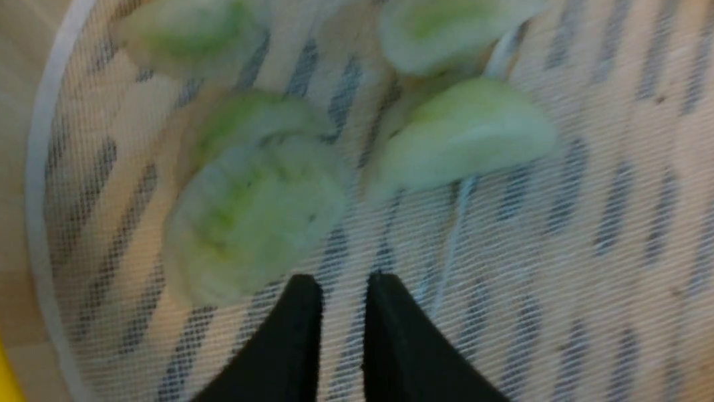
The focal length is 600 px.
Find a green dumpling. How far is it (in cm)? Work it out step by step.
Pixel: (256, 215)
Endpoints: (173, 293), (323, 144)
Size in pixels = sqrt((323 - 173)^2 + (293 - 144)^2) = 211 px
Actual size: about 5.7 cm
Distance = focal length * actual size / size in pixels = 600 * 5.7 / 211 = 16.2 cm
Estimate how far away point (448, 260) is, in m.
0.170
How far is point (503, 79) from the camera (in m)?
0.183
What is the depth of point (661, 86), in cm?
18.6
